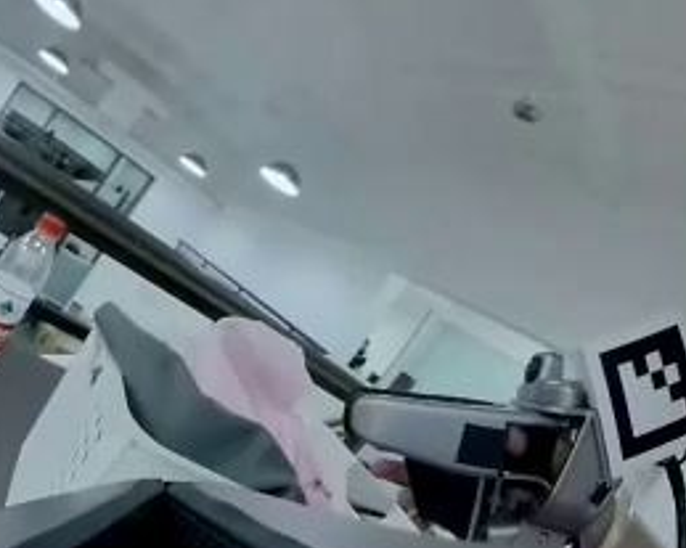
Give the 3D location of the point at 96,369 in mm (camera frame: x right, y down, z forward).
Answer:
(-152, 63, 218)

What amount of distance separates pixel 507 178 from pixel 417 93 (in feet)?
4.093

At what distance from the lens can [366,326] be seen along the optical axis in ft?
17.342

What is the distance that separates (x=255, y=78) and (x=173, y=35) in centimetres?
117.6

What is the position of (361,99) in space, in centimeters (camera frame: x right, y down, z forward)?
(27.5, -182.3, 428.4)

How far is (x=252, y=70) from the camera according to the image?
176.92 inches

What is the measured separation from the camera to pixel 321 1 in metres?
3.351

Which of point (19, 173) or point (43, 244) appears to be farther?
point (19, 173)

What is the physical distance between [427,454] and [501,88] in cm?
386.6

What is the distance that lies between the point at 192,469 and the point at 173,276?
1.985ft

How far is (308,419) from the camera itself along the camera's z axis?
473mm

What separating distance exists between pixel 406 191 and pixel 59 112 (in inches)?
203.10

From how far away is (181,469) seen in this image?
0.168 m

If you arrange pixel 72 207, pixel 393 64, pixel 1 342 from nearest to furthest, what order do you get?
pixel 1 342 → pixel 72 207 → pixel 393 64

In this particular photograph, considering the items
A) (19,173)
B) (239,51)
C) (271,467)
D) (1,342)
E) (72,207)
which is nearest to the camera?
(271,467)

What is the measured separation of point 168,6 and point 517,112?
3.750 meters

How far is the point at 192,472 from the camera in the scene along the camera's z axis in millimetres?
171

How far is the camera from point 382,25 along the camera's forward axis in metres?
3.401

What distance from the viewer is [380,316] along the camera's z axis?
17.730 feet

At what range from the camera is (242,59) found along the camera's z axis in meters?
4.366

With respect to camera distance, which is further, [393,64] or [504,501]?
[393,64]

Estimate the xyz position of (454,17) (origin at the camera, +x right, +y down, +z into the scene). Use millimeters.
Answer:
(1000, -1953, 3073)
